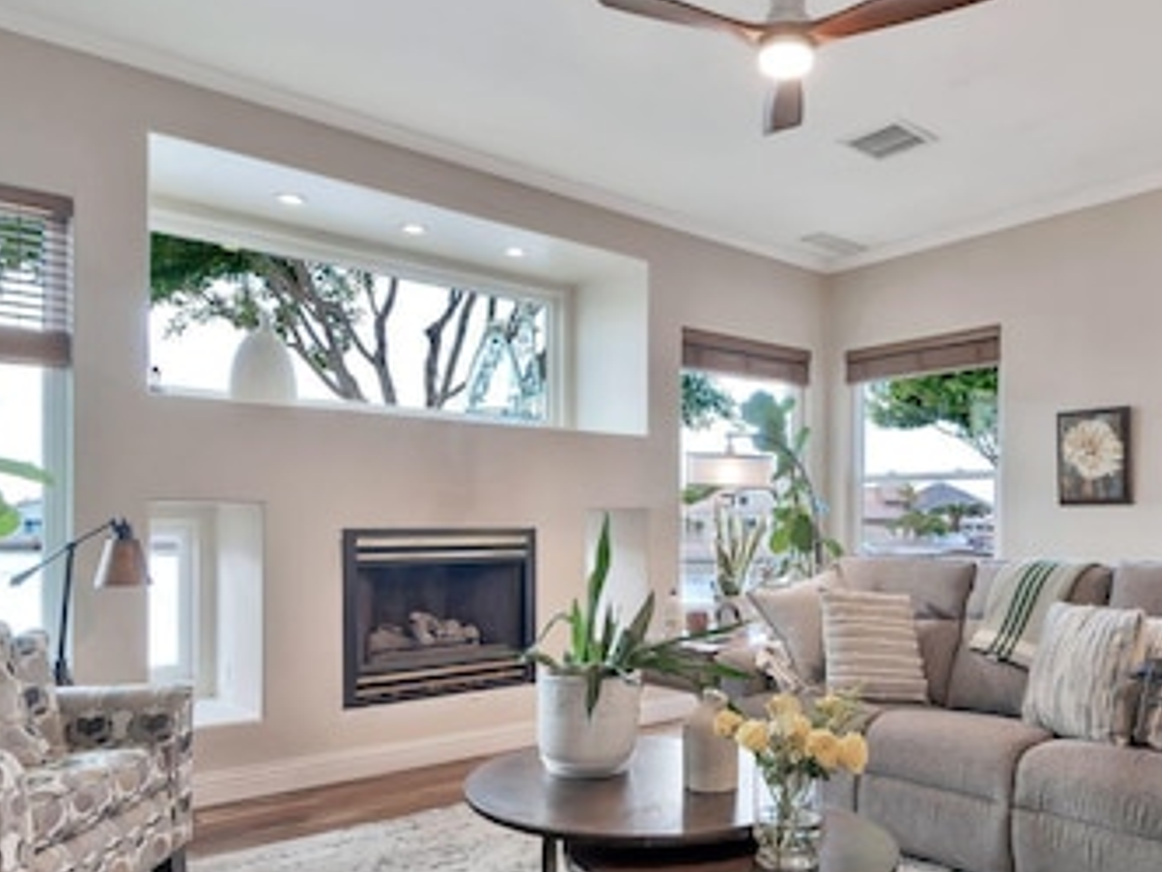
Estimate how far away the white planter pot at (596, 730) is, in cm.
223.4
